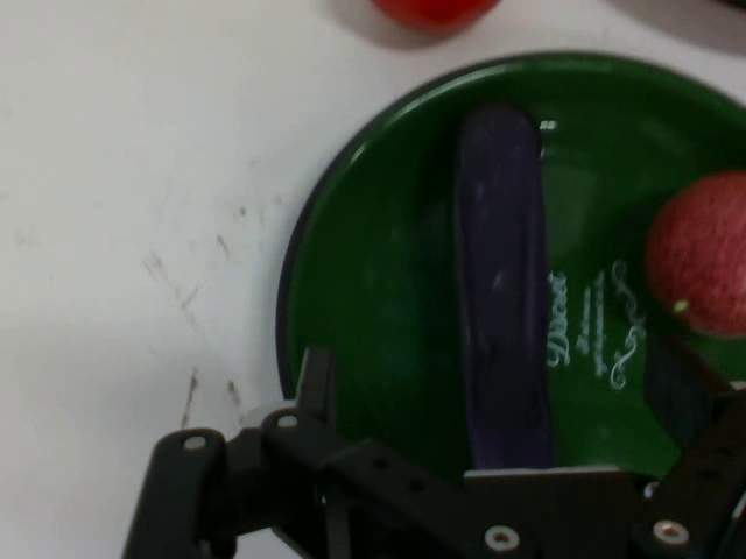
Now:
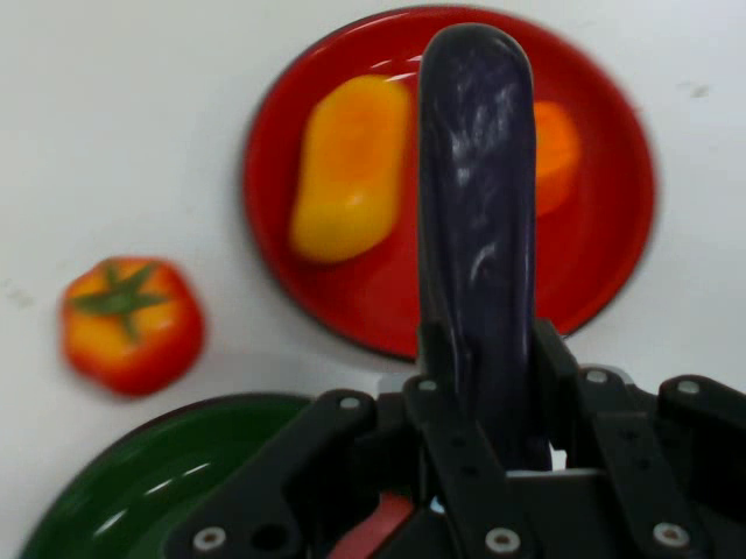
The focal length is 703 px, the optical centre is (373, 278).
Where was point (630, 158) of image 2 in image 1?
out of view
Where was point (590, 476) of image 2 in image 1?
on the gripper
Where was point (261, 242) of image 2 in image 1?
out of view
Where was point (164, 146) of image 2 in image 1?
out of view
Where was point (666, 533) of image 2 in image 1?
on the gripper
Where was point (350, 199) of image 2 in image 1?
out of view
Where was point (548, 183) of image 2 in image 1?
out of view
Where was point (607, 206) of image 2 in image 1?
out of view
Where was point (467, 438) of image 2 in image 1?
on the gripper
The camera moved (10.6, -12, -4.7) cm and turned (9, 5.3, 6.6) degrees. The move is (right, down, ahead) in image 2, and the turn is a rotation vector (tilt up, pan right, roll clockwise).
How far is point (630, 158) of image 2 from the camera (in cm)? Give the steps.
Match in image 1: out of view, so can't triangulate
Depth by eye: about 42.8 cm
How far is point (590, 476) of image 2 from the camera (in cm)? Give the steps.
Match in image 1: it moves with the camera, so can't triangulate
Depth by eye: about 11.8 cm
